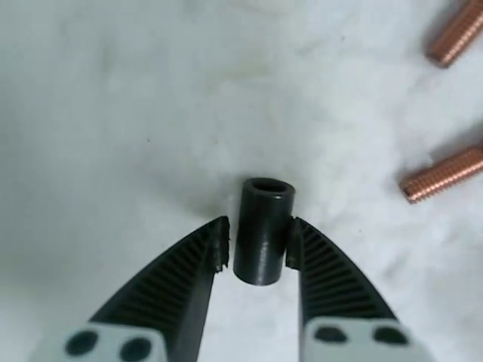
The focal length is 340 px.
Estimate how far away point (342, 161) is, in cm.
13.1
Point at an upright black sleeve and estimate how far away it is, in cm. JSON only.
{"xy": [262, 230], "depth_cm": 11.8}
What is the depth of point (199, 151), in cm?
13.3
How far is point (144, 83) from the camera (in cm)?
12.4
